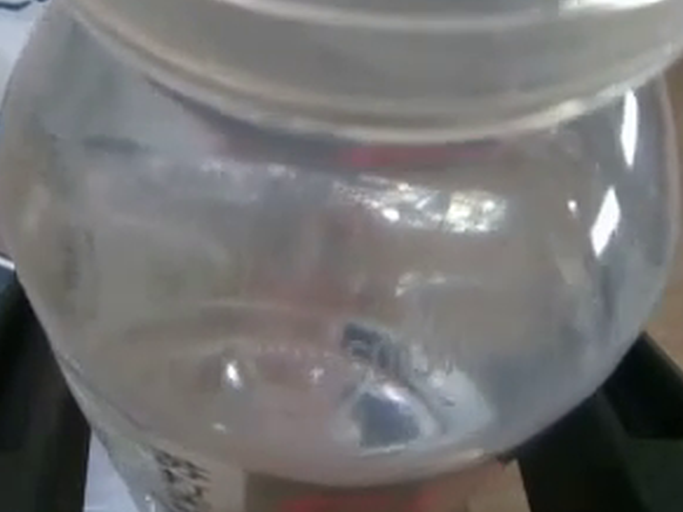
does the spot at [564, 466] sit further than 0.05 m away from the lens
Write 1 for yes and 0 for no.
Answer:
1
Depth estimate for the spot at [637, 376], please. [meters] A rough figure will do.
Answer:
0.09
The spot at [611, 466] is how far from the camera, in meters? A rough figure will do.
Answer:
0.08
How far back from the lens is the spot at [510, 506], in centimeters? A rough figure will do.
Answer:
41
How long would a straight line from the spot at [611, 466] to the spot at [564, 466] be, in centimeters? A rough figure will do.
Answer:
1
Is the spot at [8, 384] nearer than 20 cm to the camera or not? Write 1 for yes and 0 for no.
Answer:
1
